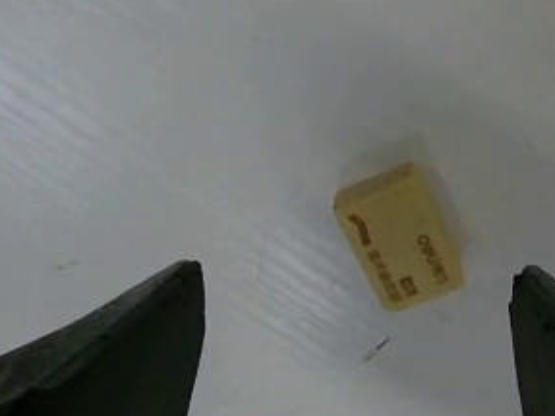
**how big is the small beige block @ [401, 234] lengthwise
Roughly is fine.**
Maybe 3 centimetres.

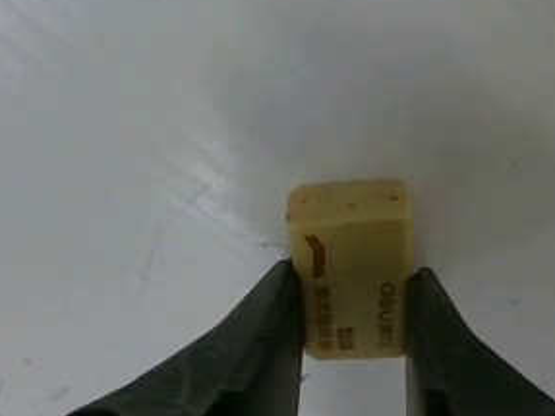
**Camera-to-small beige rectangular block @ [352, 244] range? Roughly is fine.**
14 centimetres.

